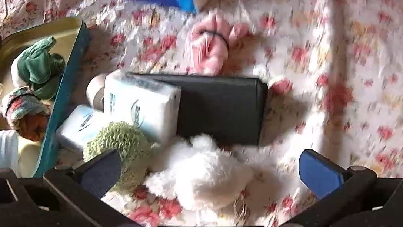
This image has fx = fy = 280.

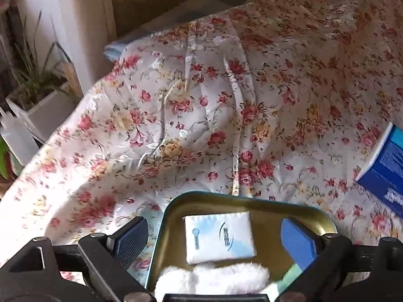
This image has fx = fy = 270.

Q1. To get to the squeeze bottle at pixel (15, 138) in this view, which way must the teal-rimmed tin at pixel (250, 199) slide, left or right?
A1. left

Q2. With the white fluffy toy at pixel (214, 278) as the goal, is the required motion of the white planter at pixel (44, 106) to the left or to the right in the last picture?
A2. right

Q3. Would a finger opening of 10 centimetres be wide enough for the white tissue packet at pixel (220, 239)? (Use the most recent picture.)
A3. yes

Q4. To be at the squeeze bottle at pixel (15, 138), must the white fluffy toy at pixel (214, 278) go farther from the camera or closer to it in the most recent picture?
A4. farther

